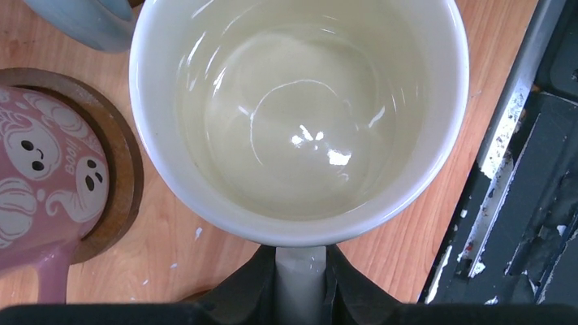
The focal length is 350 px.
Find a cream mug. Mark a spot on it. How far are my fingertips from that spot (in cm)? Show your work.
Where the fingertips would meet: pixel (304, 242), depth: about 14.9 cm
Cream mug: pixel (299, 95), depth: about 13.7 cm
Forward = object depth - fingertip depth = 13.7 - 14.9 = -1.2 cm
Right of the fingertips: about -0.2 cm
Down from the fingertips: about -5.9 cm
Straight-line distance = sqrt(forward^2 + right^2 + down^2) = sqrt((-1.2)^2 + (-0.2)^2 + (-5.9)^2) = 6.0 cm
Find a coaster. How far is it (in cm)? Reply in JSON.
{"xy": [50, 83], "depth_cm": 18.4}
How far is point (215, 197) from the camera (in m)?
0.10
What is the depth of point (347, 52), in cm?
13.1
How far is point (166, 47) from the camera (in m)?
0.10
